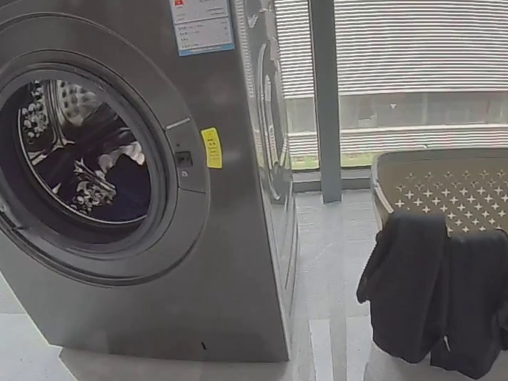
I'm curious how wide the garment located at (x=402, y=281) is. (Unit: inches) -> 5.3 inches
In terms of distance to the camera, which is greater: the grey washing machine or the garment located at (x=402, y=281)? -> the garment
